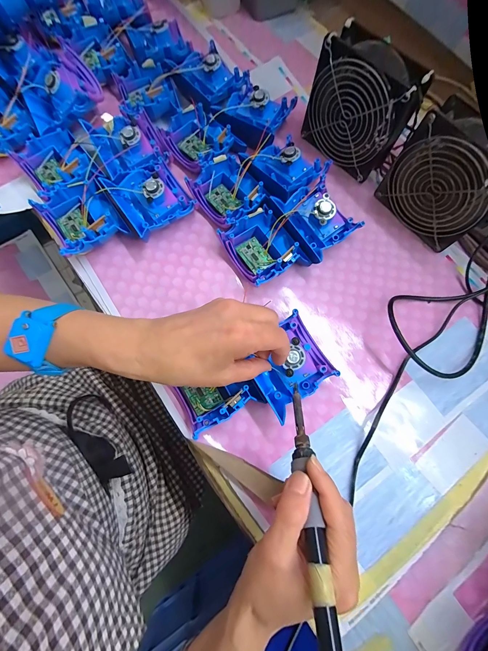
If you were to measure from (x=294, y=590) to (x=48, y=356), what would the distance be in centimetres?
24.5

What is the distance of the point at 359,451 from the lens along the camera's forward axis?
0.291 meters

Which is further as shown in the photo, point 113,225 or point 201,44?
point 201,44

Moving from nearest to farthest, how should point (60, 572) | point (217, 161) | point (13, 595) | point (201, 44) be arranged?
point (13, 595)
point (60, 572)
point (217, 161)
point (201, 44)

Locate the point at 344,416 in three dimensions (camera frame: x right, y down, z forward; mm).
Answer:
(109, 100, 303)

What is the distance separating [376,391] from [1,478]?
0.335 m

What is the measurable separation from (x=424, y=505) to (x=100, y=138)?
55.5 cm

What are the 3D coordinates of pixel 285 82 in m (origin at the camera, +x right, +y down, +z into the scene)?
(0.065, -0.374, 0.428)

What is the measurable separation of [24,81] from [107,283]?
0.275 metres

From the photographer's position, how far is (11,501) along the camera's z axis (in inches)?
7.08

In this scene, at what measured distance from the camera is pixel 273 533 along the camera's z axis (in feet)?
0.614

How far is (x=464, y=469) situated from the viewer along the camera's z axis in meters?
0.294

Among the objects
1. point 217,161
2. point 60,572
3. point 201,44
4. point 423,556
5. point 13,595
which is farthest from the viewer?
point 201,44

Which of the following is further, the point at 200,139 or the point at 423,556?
the point at 200,139

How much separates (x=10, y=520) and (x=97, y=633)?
97mm

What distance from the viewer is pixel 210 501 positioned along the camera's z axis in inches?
36.71

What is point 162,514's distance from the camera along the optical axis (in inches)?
15.92

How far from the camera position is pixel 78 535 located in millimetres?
210

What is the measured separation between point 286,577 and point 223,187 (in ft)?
1.264

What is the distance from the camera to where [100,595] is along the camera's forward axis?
0.199 meters

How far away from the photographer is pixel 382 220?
379mm

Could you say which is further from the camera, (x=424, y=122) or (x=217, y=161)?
(x=217, y=161)

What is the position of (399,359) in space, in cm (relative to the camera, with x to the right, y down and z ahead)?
(18.0, 3.9, 32.2)
